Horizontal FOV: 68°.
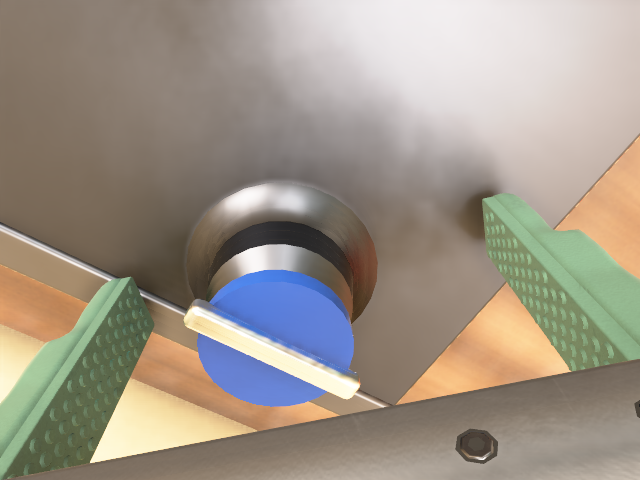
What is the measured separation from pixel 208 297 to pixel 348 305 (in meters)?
0.041

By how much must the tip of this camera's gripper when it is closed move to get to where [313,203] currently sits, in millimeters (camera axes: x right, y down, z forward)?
(1, -19, -3)

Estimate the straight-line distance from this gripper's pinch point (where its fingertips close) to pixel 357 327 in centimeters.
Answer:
3.6

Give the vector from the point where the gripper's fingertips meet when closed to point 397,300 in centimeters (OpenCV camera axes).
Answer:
(3.1, 1.4, 1.7)

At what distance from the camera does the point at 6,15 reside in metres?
0.127

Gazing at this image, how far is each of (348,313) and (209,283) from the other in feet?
0.138

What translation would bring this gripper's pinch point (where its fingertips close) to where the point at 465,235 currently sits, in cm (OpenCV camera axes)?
(5.2, -0.9, 0.6)

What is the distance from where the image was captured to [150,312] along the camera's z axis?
166mm

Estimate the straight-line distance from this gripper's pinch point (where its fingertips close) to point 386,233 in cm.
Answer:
2.8

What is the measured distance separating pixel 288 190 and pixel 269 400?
62 mm

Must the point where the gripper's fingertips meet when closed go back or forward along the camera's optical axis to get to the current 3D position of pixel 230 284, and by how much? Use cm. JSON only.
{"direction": "back", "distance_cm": 2.9}

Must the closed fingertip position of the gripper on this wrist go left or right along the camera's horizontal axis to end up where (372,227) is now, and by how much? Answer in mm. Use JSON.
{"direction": "right", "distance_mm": 21}

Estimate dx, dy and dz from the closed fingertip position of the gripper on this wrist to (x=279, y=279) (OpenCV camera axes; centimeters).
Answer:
(-0.7, 0.2, -3.3)

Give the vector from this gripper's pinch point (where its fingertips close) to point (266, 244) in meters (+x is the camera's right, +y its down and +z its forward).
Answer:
(-0.012, -0.007, -0.019)

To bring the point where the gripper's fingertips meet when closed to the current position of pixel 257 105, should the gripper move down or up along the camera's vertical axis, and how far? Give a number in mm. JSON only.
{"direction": "up", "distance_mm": 47}

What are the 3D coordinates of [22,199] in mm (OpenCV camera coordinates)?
(-93, -13, 149)

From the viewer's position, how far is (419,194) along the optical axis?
0.152 m

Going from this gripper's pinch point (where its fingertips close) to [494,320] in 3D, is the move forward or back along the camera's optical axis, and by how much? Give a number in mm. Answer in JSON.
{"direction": "forward", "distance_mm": 71}

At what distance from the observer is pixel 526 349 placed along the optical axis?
0.758 ft

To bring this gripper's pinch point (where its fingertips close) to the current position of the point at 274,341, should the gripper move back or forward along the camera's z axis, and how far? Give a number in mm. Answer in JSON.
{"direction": "back", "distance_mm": 29}
